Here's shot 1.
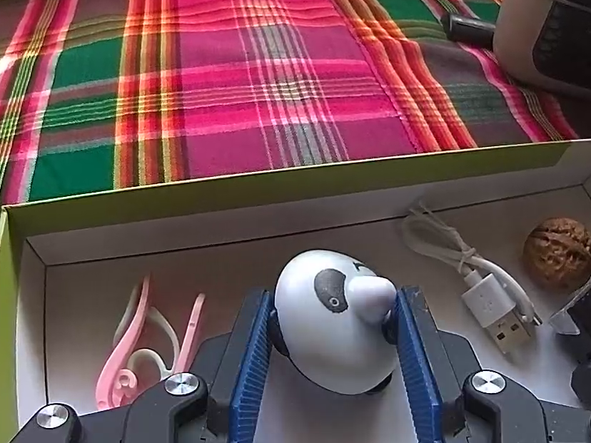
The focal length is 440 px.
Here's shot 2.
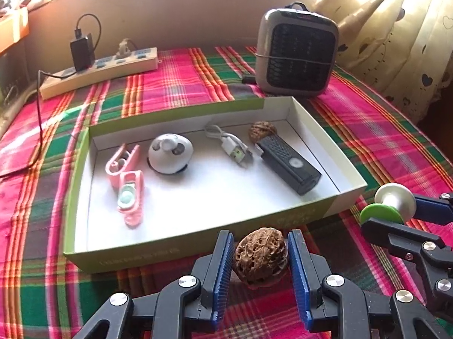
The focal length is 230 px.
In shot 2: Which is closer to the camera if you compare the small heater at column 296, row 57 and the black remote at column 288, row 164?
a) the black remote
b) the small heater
a) the black remote
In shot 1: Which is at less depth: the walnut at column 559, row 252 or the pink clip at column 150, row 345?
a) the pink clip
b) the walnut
a) the pink clip
